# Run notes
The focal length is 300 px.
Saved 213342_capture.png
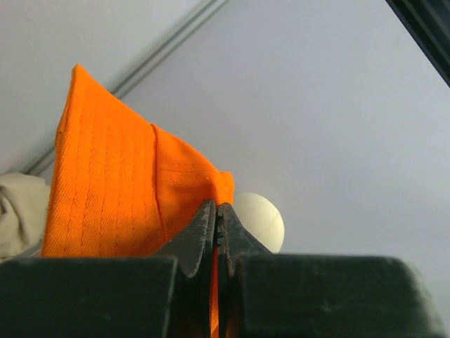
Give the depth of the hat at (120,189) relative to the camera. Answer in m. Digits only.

0.147

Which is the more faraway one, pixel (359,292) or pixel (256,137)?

pixel (256,137)

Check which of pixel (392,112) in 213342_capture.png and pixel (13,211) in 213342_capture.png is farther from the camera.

pixel (392,112) in 213342_capture.png

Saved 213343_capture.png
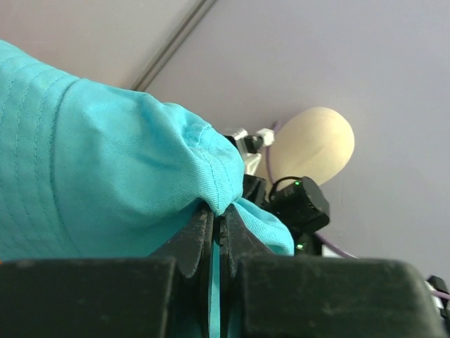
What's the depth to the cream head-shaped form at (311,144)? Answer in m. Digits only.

0.590

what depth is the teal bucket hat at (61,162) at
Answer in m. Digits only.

0.126

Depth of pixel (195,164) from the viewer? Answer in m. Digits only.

0.125

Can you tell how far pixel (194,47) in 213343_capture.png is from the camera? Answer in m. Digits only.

0.785

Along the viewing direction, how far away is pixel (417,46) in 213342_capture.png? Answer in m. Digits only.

0.677

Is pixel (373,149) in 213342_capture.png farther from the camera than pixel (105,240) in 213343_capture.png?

yes

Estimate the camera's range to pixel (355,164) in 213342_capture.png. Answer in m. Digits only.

0.714

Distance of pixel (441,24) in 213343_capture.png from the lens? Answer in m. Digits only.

0.591

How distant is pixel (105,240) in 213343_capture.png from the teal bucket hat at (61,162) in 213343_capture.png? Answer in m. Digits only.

0.039

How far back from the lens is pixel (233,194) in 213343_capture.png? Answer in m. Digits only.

0.131

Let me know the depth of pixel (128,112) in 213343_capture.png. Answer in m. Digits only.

0.141

